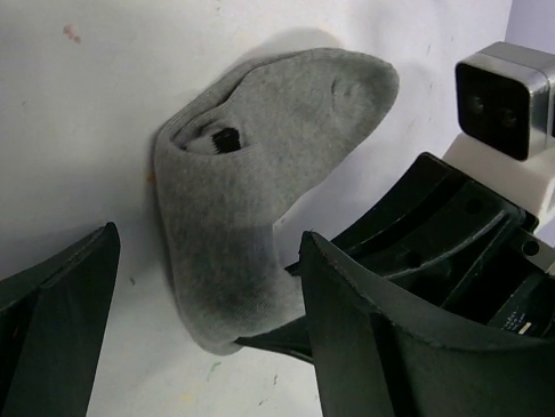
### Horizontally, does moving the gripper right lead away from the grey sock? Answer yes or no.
no

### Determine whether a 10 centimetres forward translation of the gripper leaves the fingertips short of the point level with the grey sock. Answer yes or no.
no

